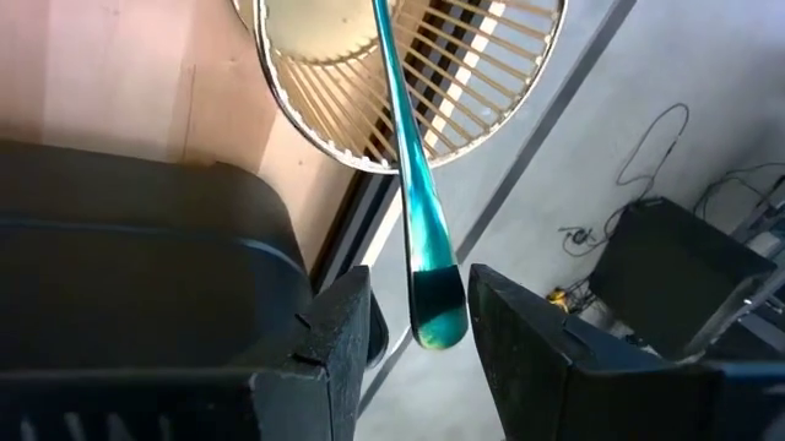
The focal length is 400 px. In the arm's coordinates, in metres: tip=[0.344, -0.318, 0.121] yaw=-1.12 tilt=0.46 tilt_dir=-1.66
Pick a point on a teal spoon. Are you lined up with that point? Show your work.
Teal spoon: at (422, 265)
Going straight down, the gripper lands at: (424, 287)
Error right in the picture ≈ -0.005 m
Error up in the picture ≈ 0.015 m
Picture right, in the arm's axes = (cos(yaw), sin(yaw)) = (cos(-1.12), sin(-1.12)) = (0.436, -0.900)
Picture up, in the arm's axes = (-sin(yaw), cos(yaw)) = (0.900, 0.436)
Move = error right · picture right + error up · picture up = -0.005 · (0.436, -0.900) + 0.015 · (0.900, 0.436) = (0.011, 0.011) m
Goal = tip + move = (0.344, -0.318) + (0.011, 0.011) = (0.355, -0.307) m
Distance to move = √(0.011² + 0.011²) = 0.016 m
Lined up (within 0.02 m)? 0.016 < 0.02, so yes
